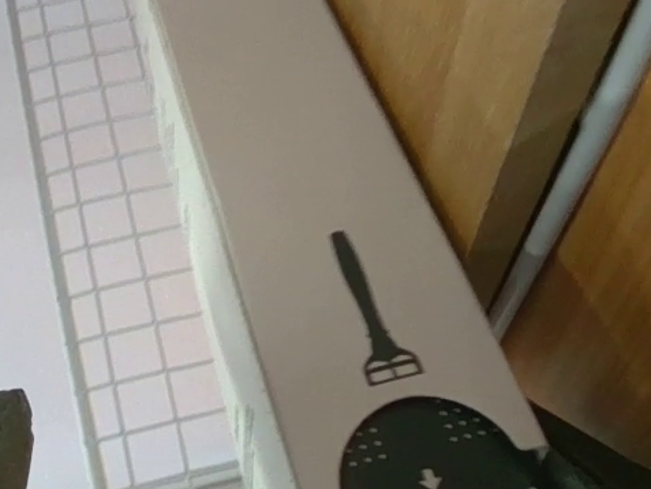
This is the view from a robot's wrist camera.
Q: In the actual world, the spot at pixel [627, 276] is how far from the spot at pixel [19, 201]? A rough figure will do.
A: 0.34 metres
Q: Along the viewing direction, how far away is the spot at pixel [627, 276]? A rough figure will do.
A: 0.12 metres
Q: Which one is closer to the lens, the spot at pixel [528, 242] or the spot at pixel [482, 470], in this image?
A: the spot at pixel [482, 470]
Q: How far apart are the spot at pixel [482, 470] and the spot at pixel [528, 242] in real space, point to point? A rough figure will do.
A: 0.04 metres
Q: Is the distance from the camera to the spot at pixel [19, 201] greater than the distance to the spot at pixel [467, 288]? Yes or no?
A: yes
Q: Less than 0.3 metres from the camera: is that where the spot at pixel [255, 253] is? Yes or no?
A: yes
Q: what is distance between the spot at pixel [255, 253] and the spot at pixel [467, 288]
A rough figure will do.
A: 0.03 metres
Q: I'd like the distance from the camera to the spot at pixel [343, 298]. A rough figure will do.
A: 0.13 metres
